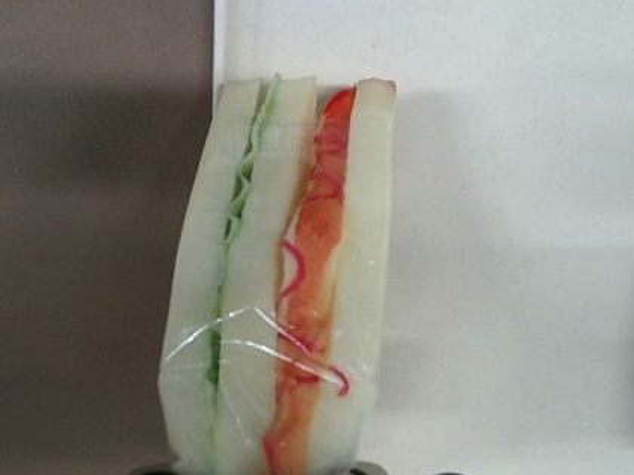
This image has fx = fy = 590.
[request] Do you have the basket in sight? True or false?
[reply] False.
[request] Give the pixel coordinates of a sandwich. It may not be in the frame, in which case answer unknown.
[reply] x=286, y=299
